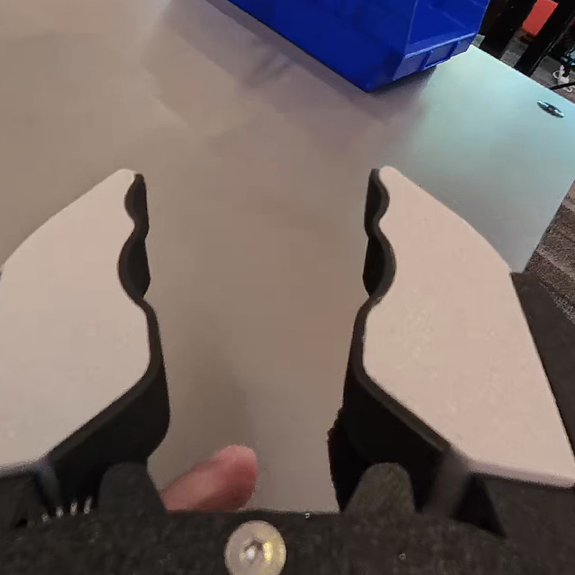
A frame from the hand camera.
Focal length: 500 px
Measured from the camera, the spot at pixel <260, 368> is 23cm away.
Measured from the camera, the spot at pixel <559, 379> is 8cm away.
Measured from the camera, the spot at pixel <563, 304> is 156cm away.
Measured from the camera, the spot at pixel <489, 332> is 8cm away.
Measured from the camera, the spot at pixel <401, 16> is 39cm away.
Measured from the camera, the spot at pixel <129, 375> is 7cm away.
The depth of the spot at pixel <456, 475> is 7cm.
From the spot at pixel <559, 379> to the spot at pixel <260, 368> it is 17cm.
